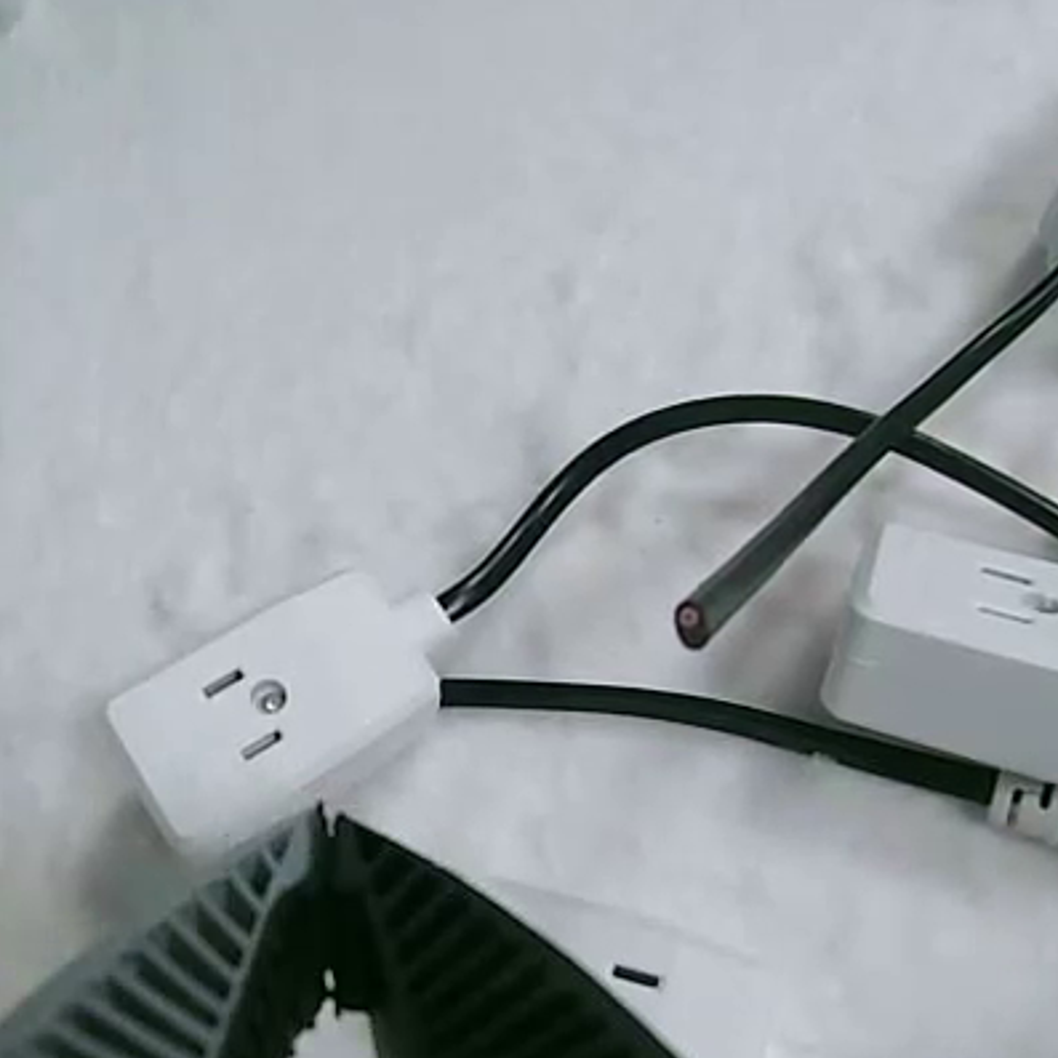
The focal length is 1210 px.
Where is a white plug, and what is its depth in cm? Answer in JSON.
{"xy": [259, 723], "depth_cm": 16.7}
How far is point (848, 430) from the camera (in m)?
0.181
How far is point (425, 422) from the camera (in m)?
0.204
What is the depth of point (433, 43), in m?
0.228
